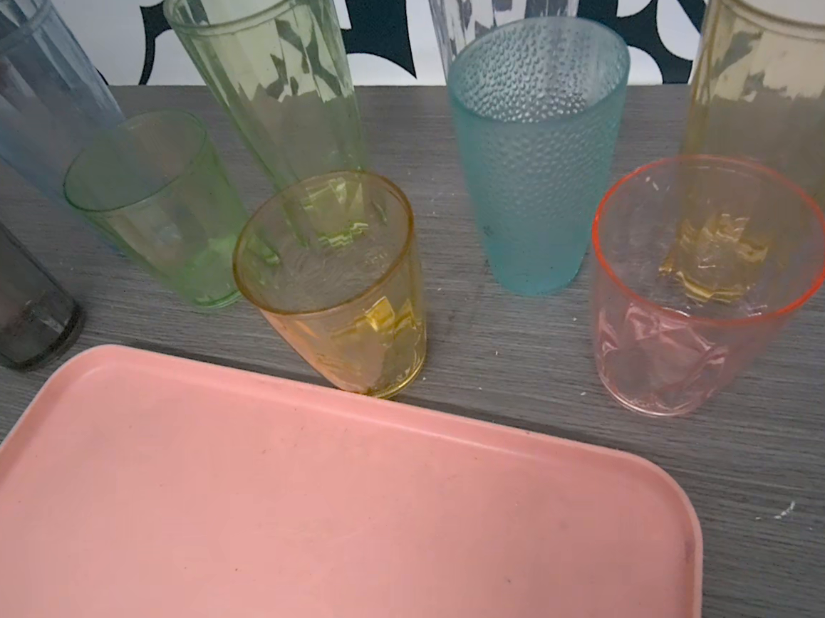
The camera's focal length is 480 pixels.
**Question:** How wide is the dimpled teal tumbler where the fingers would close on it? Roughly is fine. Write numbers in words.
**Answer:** three inches

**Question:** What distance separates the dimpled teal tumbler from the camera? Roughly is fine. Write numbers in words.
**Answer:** nine inches

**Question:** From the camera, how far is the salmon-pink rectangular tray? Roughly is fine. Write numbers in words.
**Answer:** ten inches

